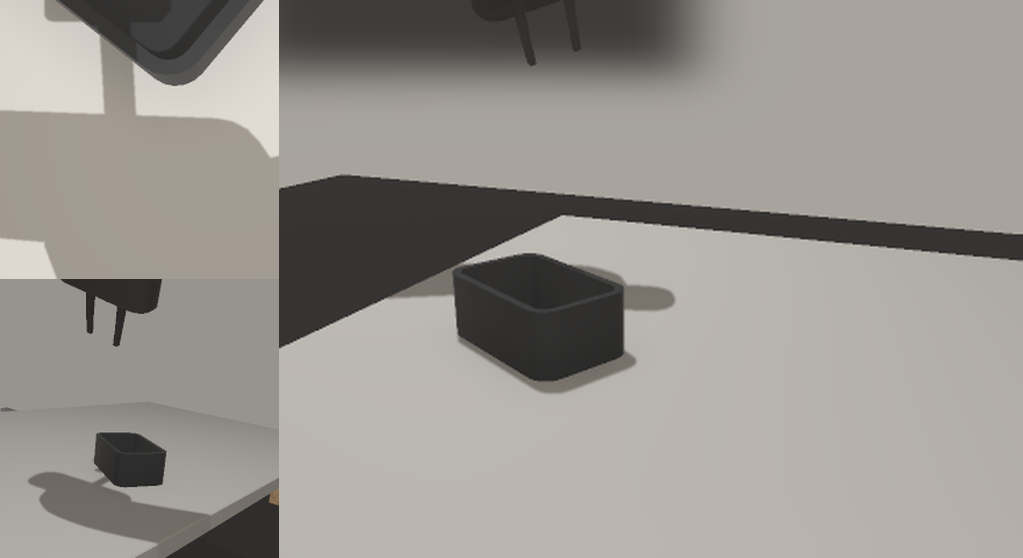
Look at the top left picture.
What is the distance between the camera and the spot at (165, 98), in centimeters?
The distance from the camera to the spot at (165, 98) is 35.8 cm.
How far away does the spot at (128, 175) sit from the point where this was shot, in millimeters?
From the viewpoint of this photo, the spot at (128, 175) is 360 mm away.
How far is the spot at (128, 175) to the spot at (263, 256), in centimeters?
Going straight from the spot at (128, 175) to the spot at (263, 256) covers 8.4 cm.
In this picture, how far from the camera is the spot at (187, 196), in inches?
The z-distance from the camera to the spot at (187, 196) is 14.0 in.
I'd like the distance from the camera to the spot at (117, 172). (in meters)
Looking through the camera, the spot at (117, 172) is about 0.361 m away.
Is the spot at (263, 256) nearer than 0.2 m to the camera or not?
Nope
